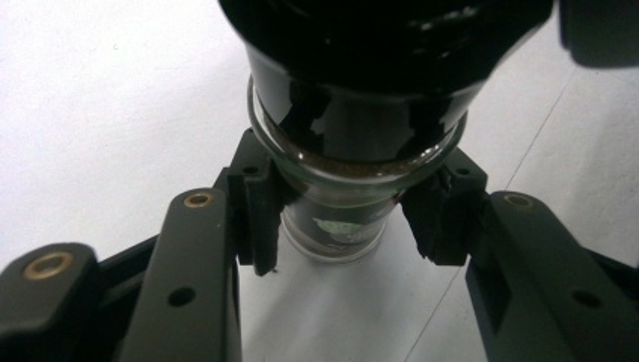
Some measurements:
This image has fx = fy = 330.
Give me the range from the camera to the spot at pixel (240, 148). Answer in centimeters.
7.2 centimeters.

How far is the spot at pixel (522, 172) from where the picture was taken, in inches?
5.7 inches.

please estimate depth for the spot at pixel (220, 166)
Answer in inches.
5.6 inches.

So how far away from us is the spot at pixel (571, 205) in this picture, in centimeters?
13.8 centimeters.

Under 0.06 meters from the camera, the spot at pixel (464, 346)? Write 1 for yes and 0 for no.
0

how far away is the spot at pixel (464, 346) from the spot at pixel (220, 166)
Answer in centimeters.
11.7 centimeters.

